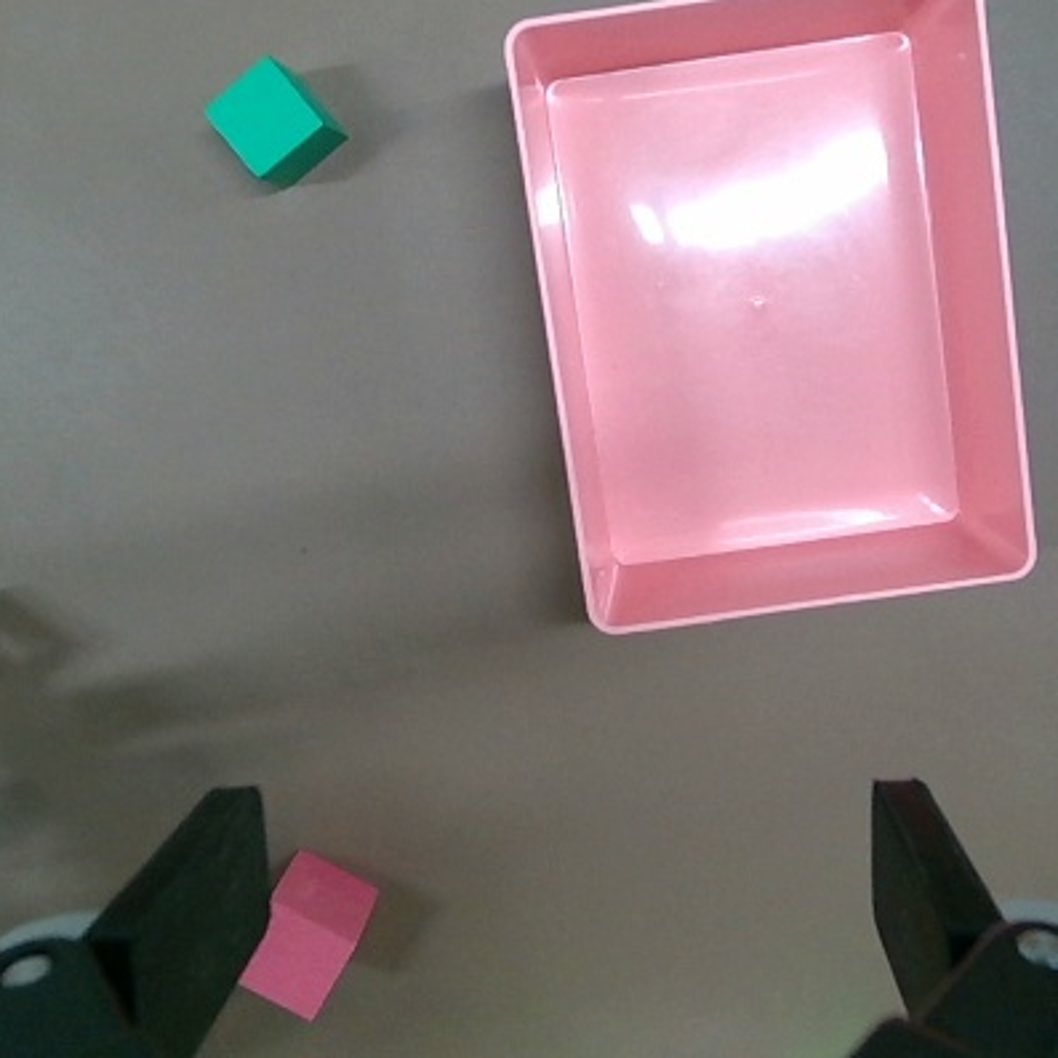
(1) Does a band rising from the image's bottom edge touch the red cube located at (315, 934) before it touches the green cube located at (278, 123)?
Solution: yes
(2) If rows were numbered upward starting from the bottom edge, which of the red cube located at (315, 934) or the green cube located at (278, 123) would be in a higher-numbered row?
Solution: the green cube
